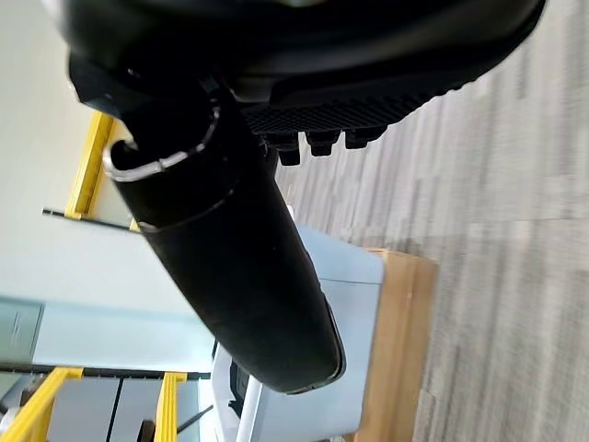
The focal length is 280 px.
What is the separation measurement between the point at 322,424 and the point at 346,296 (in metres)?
0.27

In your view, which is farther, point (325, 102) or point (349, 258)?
point (349, 258)

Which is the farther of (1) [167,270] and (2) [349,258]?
(2) [349,258]

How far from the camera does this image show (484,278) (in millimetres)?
636

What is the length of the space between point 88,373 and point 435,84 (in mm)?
1396

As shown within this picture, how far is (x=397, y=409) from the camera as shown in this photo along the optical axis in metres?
0.67

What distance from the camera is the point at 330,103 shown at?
0.07m

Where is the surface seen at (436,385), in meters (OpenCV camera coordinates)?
(0.350, 0.385, 0.673)

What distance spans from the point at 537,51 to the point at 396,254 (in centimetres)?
58.0

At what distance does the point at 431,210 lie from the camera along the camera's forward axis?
81.8cm

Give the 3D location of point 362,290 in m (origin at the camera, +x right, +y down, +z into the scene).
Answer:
(0.162, 0.147, 0.653)

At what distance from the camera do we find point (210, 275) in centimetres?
6.2

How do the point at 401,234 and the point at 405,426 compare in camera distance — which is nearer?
the point at 405,426

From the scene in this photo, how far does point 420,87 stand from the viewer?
0.204 feet

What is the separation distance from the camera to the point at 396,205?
0.95 metres

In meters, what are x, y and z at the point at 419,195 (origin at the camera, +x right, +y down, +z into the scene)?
(0.396, -0.104, 0.871)

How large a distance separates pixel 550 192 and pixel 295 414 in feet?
2.25

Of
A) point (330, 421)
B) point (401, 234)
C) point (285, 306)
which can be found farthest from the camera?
point (401, 234)

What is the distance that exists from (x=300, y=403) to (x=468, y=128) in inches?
32.22

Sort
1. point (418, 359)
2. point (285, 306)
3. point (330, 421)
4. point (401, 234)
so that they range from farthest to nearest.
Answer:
1. point (401, 234)
2. point (418, 359)
3. point (330, 421)
4. point (285, 306)

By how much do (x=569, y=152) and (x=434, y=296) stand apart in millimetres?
421

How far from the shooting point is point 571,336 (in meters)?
0.48

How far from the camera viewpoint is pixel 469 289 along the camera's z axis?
0.66 metres
